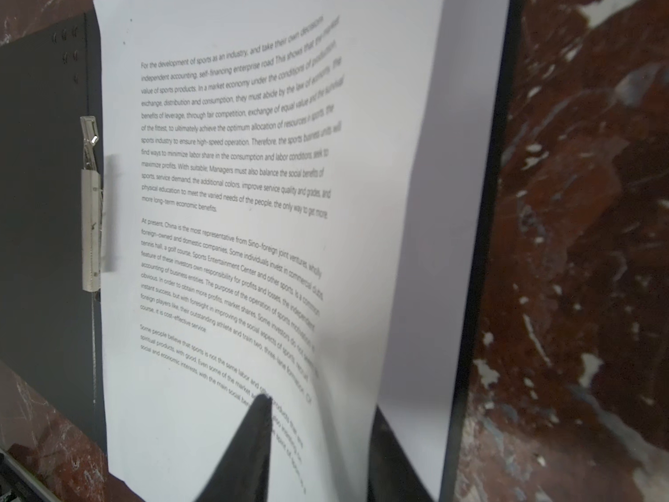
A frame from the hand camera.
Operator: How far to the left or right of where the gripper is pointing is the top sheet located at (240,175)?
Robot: left by 32mm
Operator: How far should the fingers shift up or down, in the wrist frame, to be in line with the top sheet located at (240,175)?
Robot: up by 45mm
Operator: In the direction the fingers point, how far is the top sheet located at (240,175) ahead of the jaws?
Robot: ~84mm
